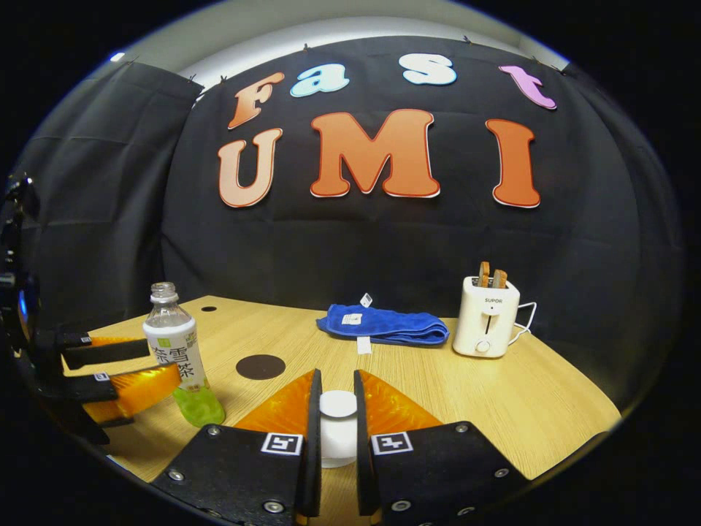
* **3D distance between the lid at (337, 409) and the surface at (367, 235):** 58.2 cm
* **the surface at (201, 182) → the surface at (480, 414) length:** 119.4 cm
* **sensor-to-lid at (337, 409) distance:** 10.1 cm
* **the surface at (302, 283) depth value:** 73.6 cm
